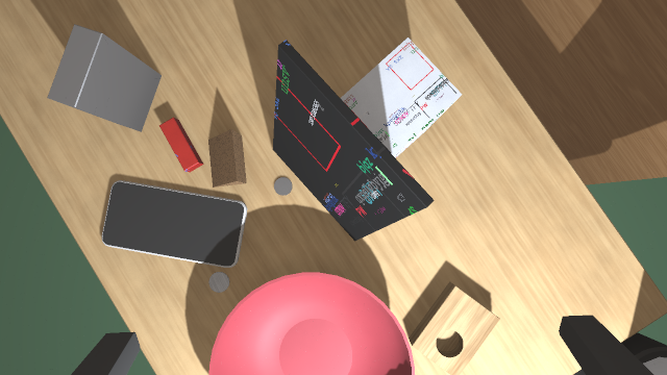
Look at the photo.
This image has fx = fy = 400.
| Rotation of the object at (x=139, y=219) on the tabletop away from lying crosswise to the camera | 10° |
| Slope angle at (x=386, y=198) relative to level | 75° |
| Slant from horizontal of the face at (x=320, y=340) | 0° |
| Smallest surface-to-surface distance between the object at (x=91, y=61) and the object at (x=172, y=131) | 2.4 cm |
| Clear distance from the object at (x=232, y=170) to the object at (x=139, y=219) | 1.0 cm |
